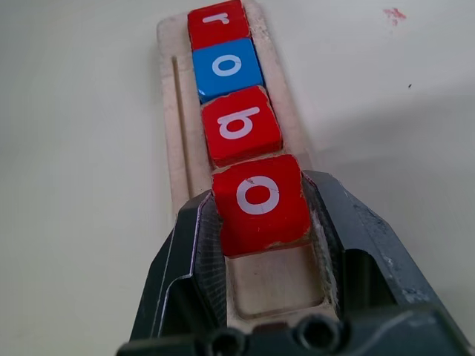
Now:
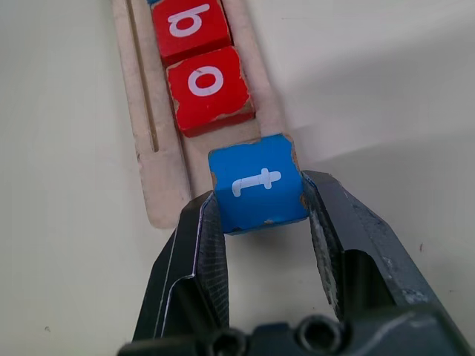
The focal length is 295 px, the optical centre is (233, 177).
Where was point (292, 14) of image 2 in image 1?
[337, 112]
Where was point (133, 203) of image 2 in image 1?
hidden
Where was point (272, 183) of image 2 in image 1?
moved
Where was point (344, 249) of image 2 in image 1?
on the gripper
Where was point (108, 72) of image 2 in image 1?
[155, 163]
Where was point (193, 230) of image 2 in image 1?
on the gripper
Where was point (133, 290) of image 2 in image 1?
out of view
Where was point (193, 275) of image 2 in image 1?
on the gripper
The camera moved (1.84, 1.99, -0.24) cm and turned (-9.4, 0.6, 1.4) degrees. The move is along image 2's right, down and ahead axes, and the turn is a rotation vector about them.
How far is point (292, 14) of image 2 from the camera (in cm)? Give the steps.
In image 1: (337, 112)
Lens distortion: small
Corrected for the turn = (337, 112) rotated by (9.4, -0.6, -1.4) degrees = (337, 57)
Disparity in x = 337 - 292 = 45 px
Pixels from centre = 337 - 233 = 104 px
Depth = (focal length × move right - pixels from centre × move ahead) / disparity = (295 × 1.84 - 104 × (-0.24)) / 45 = (542.8 - (-24.96)) / 45 = 567.76 / 45 = 12.6 cm
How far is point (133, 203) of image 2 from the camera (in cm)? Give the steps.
In image 1: hidden, so can't triangulate
Depth ≈ 11.0 cm
